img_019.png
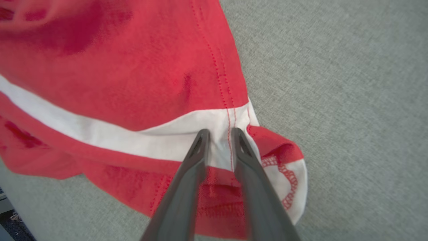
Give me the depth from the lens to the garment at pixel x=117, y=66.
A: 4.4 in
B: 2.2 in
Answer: A
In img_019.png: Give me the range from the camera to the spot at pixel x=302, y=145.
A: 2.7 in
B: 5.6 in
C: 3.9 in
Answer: C
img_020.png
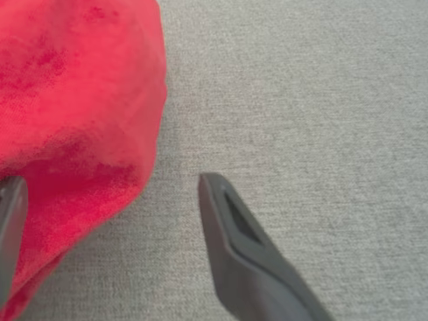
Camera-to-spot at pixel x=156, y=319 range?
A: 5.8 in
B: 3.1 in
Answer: A
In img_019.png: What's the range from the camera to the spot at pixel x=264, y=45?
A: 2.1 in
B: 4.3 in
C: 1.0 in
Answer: B
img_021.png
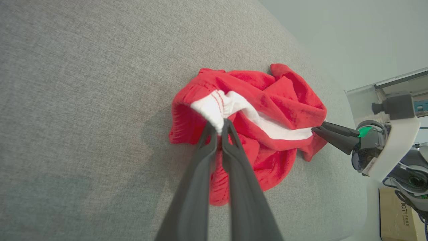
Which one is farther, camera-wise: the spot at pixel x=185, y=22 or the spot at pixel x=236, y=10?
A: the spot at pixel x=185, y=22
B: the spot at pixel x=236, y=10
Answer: B
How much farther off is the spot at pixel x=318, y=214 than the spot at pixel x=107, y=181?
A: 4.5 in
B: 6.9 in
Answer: B
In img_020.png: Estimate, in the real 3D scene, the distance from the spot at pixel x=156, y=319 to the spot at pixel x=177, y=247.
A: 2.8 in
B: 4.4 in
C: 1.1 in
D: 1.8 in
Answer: C
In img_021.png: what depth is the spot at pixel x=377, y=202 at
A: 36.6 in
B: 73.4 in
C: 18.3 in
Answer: B
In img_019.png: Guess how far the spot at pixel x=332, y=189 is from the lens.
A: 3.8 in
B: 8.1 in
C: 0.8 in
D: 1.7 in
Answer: A
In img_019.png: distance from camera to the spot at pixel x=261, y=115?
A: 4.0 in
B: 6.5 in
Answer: A
